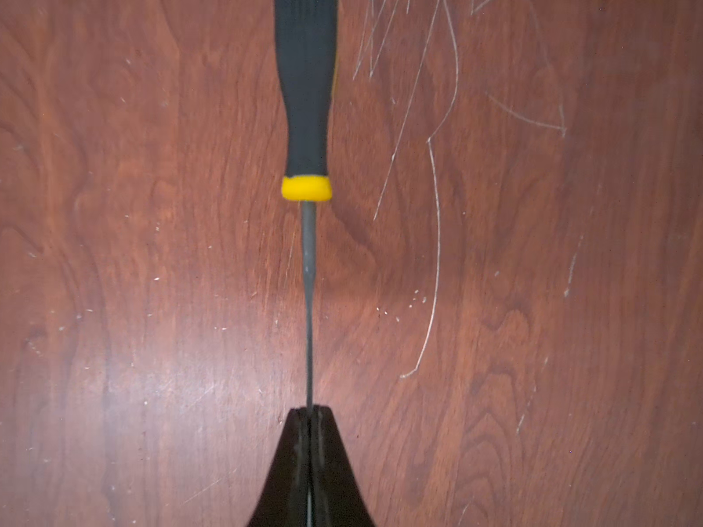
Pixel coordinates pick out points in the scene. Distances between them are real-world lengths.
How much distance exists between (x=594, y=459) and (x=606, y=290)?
94mm

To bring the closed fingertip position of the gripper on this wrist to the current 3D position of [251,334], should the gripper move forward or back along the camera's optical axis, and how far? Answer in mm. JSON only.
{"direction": "forward", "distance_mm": 51}

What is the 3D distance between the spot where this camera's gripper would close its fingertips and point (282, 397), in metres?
0.066

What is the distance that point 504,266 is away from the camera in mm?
164

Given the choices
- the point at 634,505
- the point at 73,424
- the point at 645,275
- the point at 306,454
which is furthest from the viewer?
the point at 634,505

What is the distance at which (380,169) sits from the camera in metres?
0.145

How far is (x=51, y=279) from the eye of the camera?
0.413 feet

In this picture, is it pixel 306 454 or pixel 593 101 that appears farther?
pixel 593 101

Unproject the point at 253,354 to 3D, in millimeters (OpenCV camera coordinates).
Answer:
(-51, 43, 148)

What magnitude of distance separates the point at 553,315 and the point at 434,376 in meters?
0.070

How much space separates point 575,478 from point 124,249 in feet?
0.903

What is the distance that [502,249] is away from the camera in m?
0.163

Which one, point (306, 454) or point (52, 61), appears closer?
point (306, 454)

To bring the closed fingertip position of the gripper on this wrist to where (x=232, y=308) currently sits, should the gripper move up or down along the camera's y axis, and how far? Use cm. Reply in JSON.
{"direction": "up", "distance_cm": 2.8}

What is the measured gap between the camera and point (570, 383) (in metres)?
0.182

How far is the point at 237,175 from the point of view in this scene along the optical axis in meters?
0.133

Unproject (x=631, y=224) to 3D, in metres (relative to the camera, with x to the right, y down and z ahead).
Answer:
(0.141, -0.019, 0.172)

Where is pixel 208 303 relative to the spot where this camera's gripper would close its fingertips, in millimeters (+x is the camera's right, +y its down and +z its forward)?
(-59, -30, 45)

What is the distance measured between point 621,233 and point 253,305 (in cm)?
19.2

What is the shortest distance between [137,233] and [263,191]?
0.210 ft

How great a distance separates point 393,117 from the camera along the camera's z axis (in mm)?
143

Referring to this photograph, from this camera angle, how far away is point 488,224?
6.27 inches

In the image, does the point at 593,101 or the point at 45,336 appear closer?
the point at 45,336

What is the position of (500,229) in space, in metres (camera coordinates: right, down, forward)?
(0.073, -0.016, 0.161)

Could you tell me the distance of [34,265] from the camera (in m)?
0.124

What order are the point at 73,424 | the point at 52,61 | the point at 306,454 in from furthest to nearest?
the point at 73,424
the point at 52,61
the point at 306,454

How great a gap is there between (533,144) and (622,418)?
154 mm
